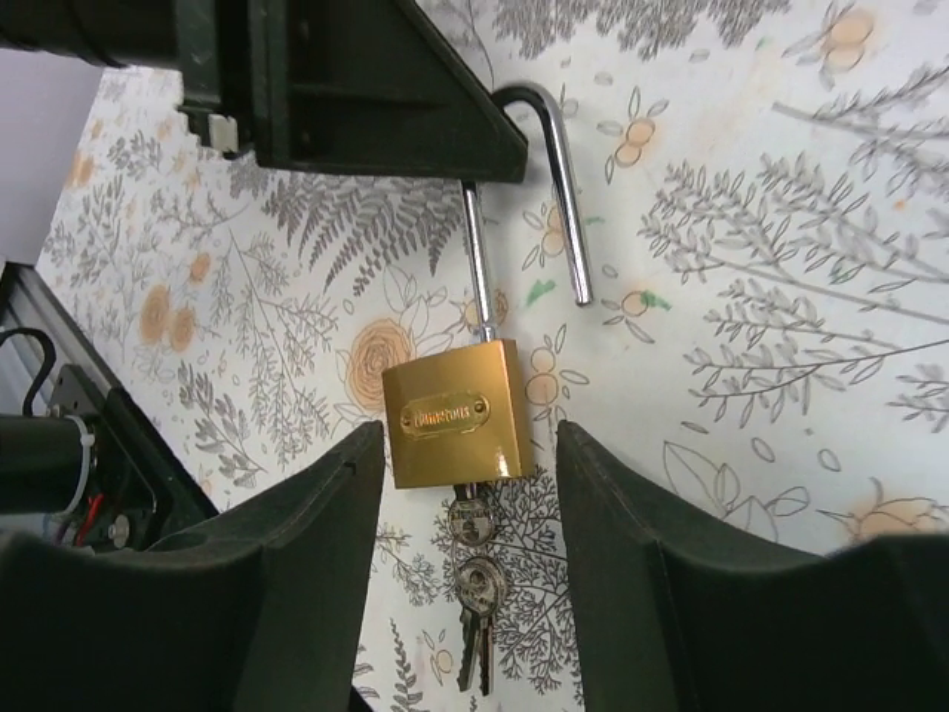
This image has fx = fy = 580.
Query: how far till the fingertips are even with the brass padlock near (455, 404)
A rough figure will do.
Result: 3 cm
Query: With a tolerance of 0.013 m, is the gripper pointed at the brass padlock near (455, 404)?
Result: no
